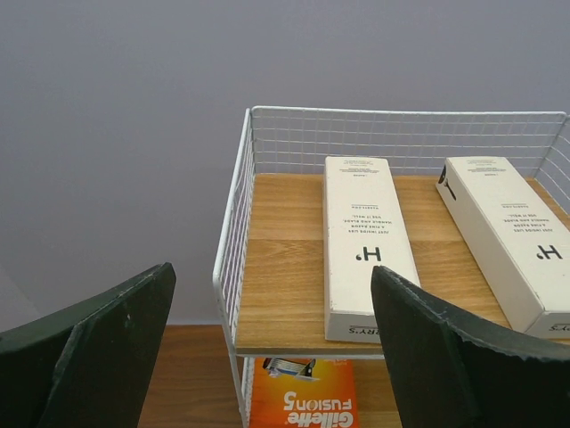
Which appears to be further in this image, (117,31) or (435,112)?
(117,31)

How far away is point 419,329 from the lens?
9.6 cm

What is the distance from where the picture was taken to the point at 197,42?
1.212 ft

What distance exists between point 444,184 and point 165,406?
1.816 feet

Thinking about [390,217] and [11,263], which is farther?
[11,263]

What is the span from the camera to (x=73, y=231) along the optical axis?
0.511 meters

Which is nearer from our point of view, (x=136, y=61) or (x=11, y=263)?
(x=136, y=61)

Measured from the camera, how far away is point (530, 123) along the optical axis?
0.319 meters

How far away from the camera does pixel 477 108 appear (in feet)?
1.345

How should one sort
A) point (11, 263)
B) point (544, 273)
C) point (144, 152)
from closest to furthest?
point (544, 273)
point (144, 152)
point (11, 263)

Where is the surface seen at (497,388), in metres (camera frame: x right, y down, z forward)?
(0.037, 0.031, 0.061)

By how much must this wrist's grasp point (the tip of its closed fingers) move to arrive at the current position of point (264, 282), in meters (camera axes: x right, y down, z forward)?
(-0.010, 0.023, 0.102)

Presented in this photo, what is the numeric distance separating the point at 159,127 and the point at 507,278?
1.304 feet

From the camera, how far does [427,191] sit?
0.336 metres

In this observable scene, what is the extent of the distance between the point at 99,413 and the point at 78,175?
45.1cm

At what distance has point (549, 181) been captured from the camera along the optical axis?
339mm

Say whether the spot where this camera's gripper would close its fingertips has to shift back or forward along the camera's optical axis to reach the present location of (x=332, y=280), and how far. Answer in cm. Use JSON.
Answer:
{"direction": "forward", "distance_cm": 6.2}

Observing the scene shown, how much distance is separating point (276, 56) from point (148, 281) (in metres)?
0.324

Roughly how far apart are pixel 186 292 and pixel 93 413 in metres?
0.547

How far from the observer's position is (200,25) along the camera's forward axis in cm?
35.8

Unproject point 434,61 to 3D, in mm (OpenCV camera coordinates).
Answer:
(156, -169, 374)

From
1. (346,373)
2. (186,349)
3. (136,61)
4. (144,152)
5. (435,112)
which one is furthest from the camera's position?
(186,349)

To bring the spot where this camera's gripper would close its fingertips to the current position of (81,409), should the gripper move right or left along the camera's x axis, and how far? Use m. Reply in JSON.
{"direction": "left", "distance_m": 0.041}

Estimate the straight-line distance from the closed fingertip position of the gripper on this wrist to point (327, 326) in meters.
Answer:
0.079

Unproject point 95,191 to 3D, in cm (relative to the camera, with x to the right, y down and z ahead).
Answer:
(-26.9, -3.5, 47.5)

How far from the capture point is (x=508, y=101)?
40.4 cm

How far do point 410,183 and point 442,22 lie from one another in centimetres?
16.5
